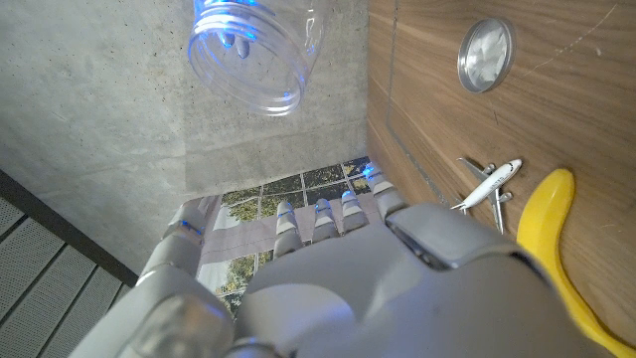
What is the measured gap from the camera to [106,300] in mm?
1228

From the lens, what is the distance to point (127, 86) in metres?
0.783

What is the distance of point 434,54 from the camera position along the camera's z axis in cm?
42.0

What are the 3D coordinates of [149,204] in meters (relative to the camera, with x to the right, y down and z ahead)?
(-0.812, 0.093, 1.105)

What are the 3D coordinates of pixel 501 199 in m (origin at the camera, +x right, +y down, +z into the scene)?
(0.263, 0.020, 0.311)

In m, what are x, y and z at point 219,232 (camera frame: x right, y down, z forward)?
(-0.370, 0.174, 0.876)

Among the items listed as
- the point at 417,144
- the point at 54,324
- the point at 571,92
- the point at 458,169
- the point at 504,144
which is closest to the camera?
the point at 571,92

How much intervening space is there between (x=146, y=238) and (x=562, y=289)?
5.164ft

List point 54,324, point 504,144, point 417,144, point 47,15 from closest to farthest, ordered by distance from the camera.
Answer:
point 504,144 < point 417,144 < point 47,15 < point 54,324

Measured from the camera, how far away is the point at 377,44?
2.278ft

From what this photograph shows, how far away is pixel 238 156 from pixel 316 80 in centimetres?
45.5

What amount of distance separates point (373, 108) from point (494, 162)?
0.567 meters

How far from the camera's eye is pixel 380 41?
0.668 m

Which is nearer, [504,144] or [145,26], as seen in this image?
[504,144]

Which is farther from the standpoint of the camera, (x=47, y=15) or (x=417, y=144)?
(x=47, y=15)

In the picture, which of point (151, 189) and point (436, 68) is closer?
point (436, 68)

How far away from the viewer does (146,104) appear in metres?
0.829

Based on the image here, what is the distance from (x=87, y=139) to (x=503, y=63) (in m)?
1.284

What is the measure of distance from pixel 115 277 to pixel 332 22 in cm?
166.7

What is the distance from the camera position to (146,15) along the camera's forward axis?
0.675 meters

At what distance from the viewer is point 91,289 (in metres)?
1.165

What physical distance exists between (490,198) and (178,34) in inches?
36.02

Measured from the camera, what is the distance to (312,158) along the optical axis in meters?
1.050
